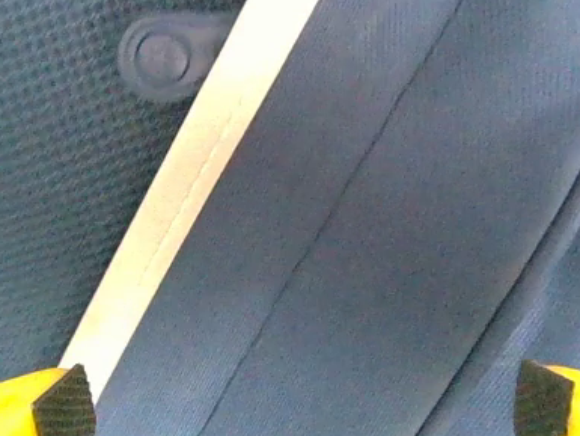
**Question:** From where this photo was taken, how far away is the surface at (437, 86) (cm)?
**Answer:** Roughly 12.7 cm

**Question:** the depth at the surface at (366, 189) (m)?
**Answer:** Roughly 0.133 m

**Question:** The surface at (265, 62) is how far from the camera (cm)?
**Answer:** Roughly 11.9 cm

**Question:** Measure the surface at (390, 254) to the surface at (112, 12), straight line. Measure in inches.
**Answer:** Roughly 3.2 in

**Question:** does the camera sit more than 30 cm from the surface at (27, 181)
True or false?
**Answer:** False

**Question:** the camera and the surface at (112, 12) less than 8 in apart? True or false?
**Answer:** True

